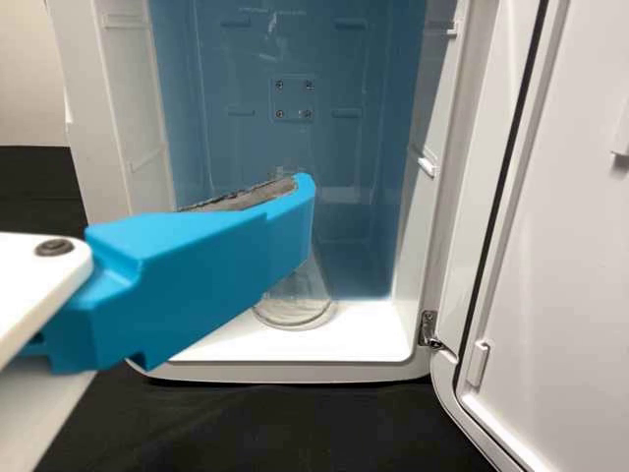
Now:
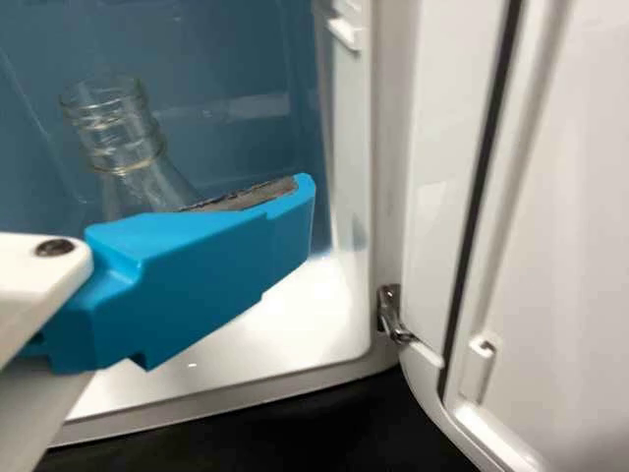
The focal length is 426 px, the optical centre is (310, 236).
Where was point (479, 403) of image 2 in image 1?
[478, 389]
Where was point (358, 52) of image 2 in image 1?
[433, 176]
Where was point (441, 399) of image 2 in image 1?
[454, 390]
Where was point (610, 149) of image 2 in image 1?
[542, 235]
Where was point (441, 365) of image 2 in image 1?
[457, 362]
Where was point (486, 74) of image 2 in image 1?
[493, 196]
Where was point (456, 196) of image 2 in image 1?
[475, 253]
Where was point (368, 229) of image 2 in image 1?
[423, 271]
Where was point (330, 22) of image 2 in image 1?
[419, 159]
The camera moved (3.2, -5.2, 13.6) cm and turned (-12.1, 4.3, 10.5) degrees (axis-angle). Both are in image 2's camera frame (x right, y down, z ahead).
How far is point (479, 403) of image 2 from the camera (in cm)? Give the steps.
In image 1: (478, 389)
Lens distortion: small
Without the rotation = (478, 389) rotated by (12.1, -4.3, -10.5) degrees = (451, 264)
Disparity in y = 264 - 403 = -139 px
Pixels from centre = 264 - 236 = 28 px
Depth = (focal length * move down - pixels from centre * move ahead) / disparity = (426 * (-5.2) - 28 * 13.6) / (-139) = (-2215.2 - 380.8) / (-139) = -2596 / (-139) = 18.7 cm
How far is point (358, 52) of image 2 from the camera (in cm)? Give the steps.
In image 1: (433, 176)
Lens distortion: small
Without the rotation = (433, 176) rotated by (12.1, -4.3, -10.5) degrees = (383, 62)
Disparity in x = 383 - 358 = 25 px
Pixels from centre = 383 - 310 = 73 px
Depth = (focal length * move right - pixels from centre * move ahead) / disparity = (426 * 3.2 - 73 * 13.6) / 25 = (1363.2 - 992.8) / 25 = 370.4 / 25 = 14.8 cm
